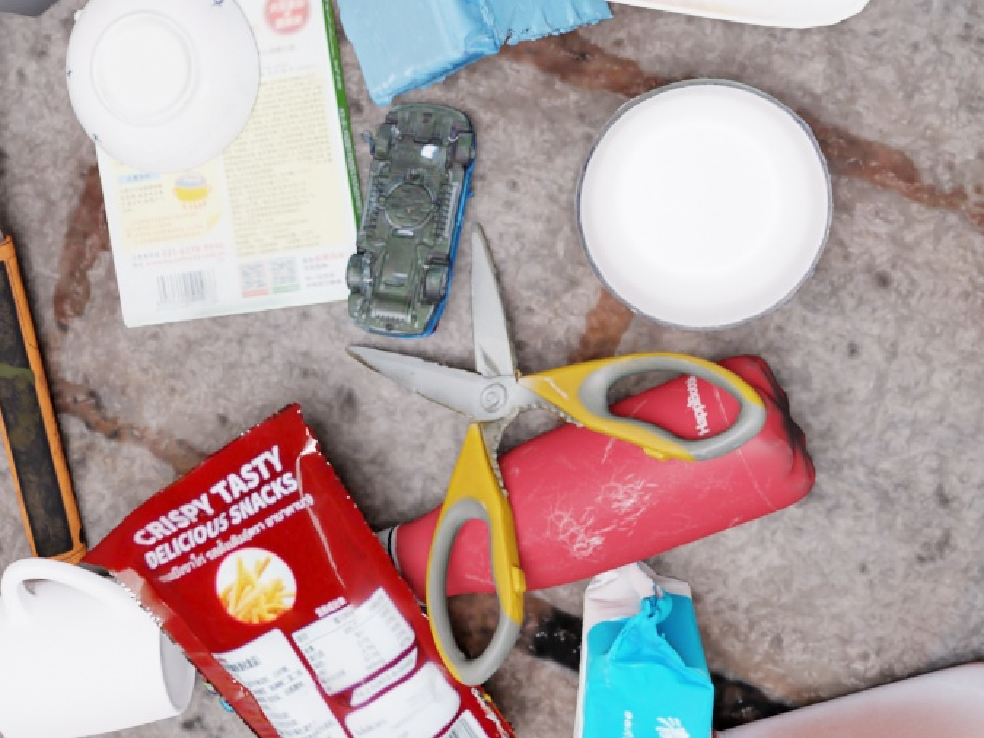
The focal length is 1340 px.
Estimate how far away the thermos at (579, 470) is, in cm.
65.5
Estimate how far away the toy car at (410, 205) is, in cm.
66.7
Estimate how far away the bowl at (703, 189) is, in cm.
63.2
